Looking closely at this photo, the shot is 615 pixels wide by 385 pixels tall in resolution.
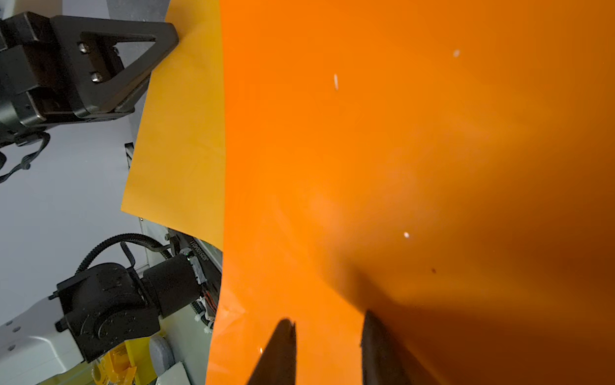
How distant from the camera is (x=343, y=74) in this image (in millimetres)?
72

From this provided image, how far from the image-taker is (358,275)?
9.6 cm

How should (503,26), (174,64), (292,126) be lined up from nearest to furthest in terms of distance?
1. (503,26)
2. (292,126)
3. (174,64)

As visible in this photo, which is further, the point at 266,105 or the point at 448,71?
the point at 266,105

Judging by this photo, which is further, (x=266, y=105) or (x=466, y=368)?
(x=266, y=105)

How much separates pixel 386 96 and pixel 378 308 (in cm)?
5.5

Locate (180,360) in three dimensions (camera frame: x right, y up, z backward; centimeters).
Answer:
(-27.6, -34.1, -80.4)

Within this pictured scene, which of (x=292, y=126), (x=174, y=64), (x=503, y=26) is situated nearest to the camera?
(x=503, y=26)

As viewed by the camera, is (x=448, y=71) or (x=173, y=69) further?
(x=173, y=69)

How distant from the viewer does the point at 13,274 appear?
653 millimetres

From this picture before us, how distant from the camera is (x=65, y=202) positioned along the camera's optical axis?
2.109ft

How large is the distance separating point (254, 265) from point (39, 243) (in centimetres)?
69.1

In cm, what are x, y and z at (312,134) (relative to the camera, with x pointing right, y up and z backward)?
(0.2, 1.5, -8.7)

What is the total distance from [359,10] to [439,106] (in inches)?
0.97

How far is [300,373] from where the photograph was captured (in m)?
0.132

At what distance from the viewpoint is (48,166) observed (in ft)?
1.952

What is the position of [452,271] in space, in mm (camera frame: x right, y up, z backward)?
(33, -16, -77)

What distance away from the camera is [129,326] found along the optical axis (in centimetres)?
39.4

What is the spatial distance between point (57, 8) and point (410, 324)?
1.099 feet

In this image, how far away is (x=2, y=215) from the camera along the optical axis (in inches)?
23.43

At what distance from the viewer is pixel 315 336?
120 millimetres

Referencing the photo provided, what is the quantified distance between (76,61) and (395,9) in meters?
0.264
